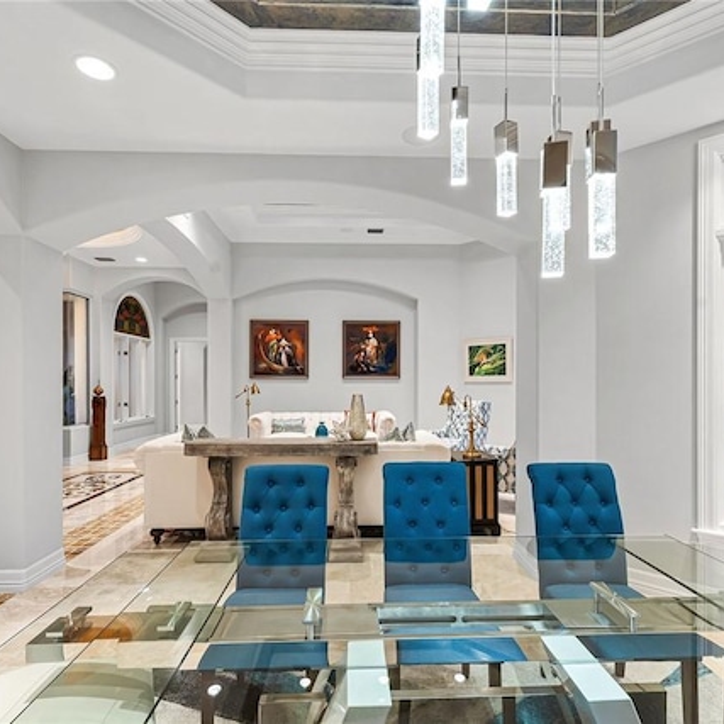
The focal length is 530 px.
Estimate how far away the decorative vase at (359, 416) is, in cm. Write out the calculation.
Opposite edges: (356, 393), (359, 440)
True span: about 38.9 cm
Apparent span = sqrt((359 - 356)^2 + (440 - 393)^2) = 47 px
Depth = focal length * true span / apparent span = 530 * 38.9 / 47 = 438.7 cm
